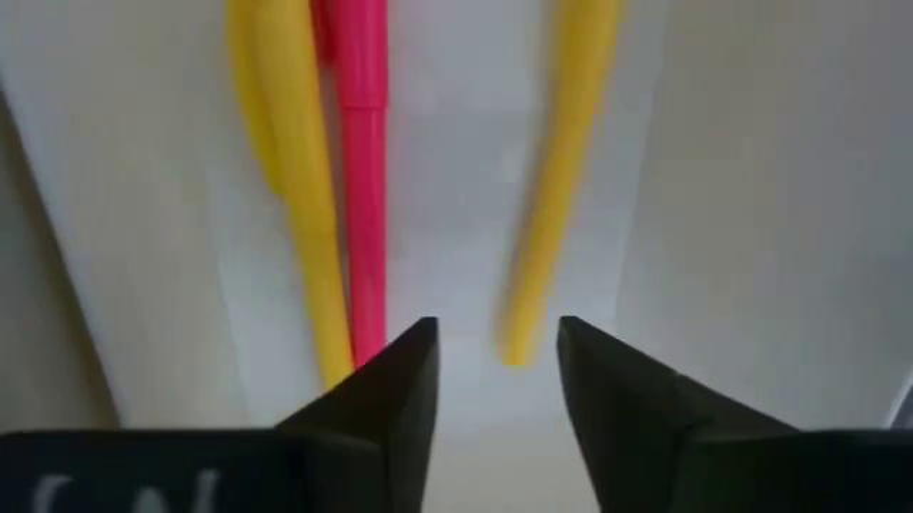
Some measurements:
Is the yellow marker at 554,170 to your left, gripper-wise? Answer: No
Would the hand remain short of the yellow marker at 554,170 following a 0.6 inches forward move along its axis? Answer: Yes
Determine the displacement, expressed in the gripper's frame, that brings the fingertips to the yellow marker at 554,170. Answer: 0.6 inches to the right / 1.4 inches up / 1.2 inches forward
